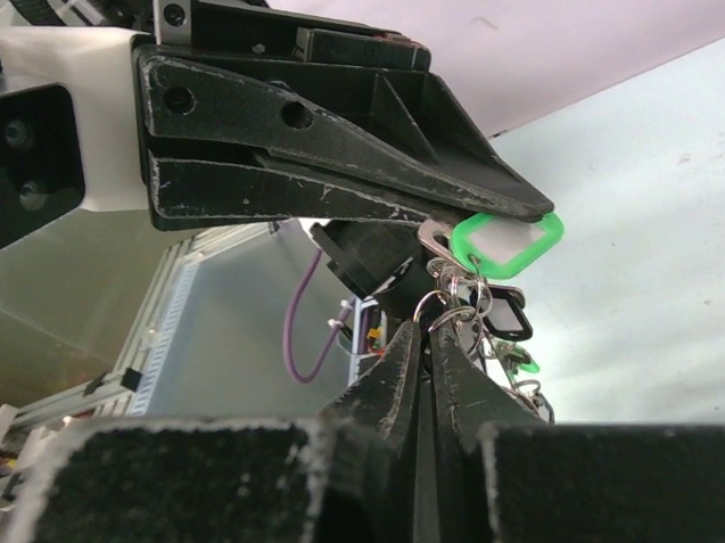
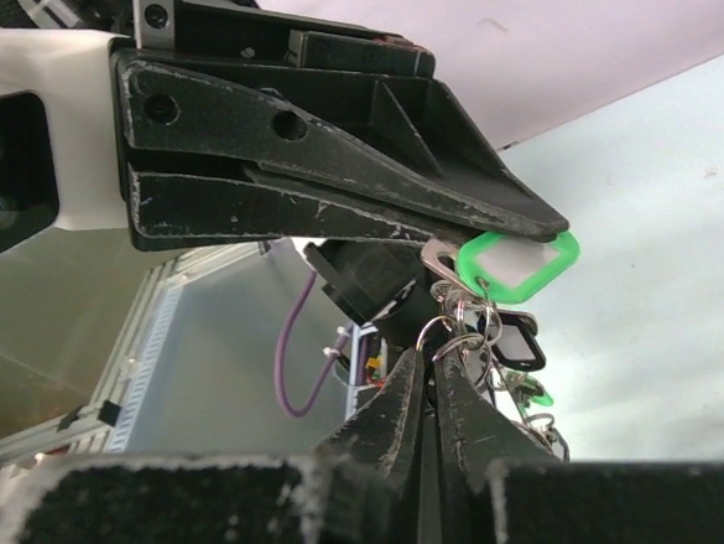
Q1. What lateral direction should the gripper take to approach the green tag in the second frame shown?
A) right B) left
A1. A

